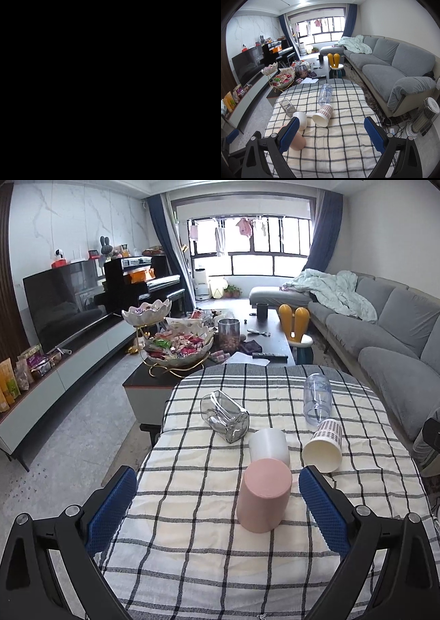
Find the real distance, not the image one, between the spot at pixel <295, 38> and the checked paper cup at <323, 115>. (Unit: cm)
around 459.5cm

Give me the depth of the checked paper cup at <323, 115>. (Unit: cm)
around 32.7cm

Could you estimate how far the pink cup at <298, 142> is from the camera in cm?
around 24.9cm

